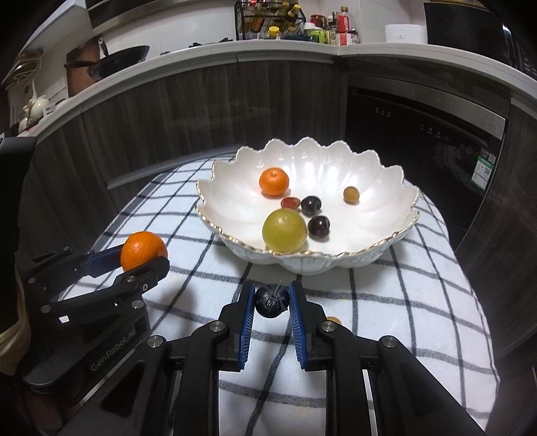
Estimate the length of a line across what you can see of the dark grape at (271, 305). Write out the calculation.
Physical size ≈ 2.0 cm
Edge pixels: (270, 284), (273, 318)
Size in pixels = √((273 − 270)² + (318 − 284)²) = 34 px
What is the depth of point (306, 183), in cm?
34.6
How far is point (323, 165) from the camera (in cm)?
34.7
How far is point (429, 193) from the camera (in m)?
0.44
